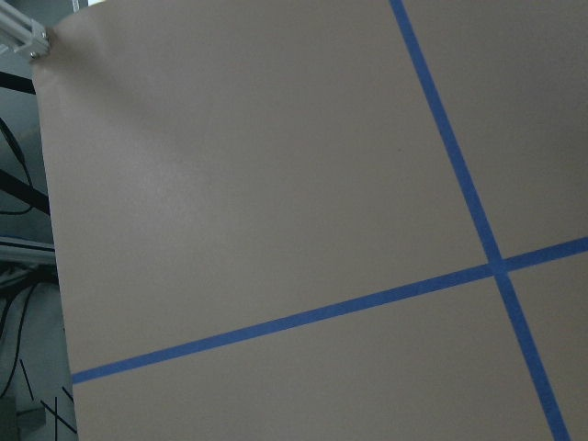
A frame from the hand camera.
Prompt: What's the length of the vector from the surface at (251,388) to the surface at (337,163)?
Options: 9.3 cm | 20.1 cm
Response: 20.1 cm

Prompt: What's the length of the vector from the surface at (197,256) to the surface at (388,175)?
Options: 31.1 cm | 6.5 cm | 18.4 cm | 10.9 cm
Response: 18.4 cm

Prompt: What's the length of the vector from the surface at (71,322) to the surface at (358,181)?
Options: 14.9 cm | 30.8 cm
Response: 30.8 cm

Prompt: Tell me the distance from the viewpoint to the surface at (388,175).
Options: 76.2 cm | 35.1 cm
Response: 35.1 cm

